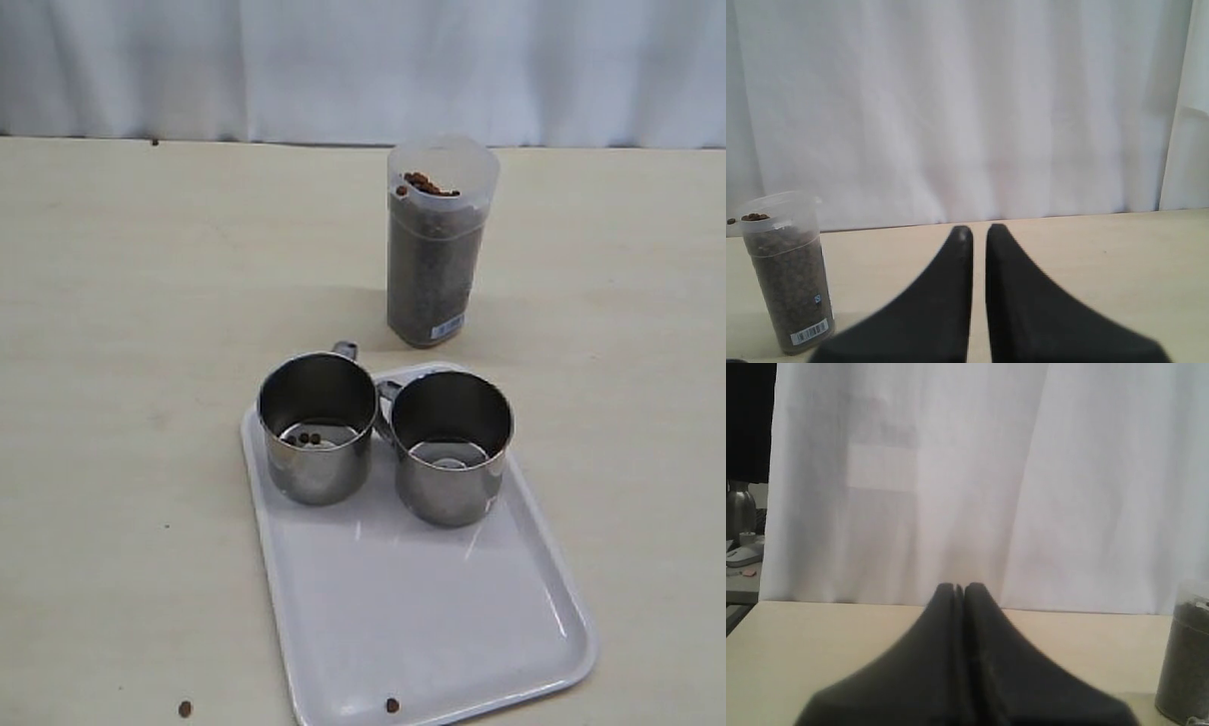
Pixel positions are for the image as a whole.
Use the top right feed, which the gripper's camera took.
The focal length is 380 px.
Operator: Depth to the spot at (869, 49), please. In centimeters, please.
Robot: 61.3 centimeters
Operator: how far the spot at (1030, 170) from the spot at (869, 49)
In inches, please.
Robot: 13.9 inches
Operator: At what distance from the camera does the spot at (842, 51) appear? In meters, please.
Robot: 0.613 meters
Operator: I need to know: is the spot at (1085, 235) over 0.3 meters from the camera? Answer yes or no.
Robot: Yes
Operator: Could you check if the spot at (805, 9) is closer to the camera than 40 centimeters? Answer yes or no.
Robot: No
